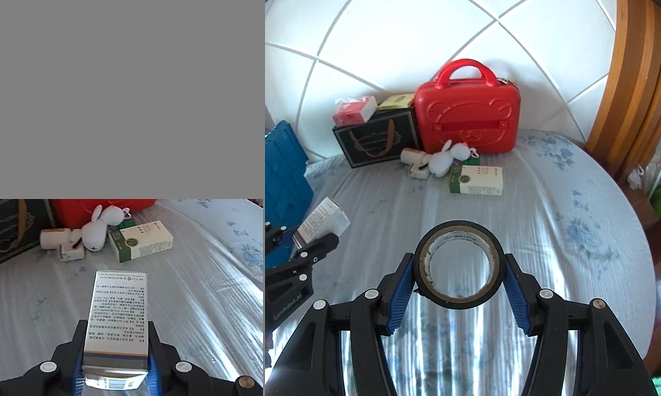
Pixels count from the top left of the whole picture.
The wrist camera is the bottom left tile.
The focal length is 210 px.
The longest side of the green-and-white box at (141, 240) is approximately 14.8 centimeters.
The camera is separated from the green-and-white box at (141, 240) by 48.6 centimeters.
